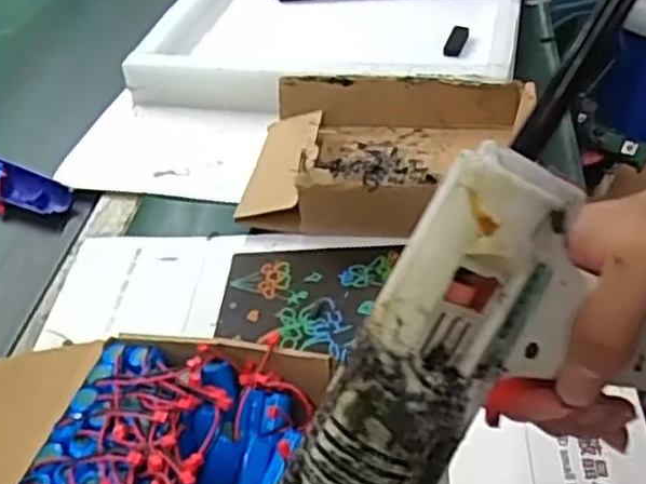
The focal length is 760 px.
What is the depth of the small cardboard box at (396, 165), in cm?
59.8
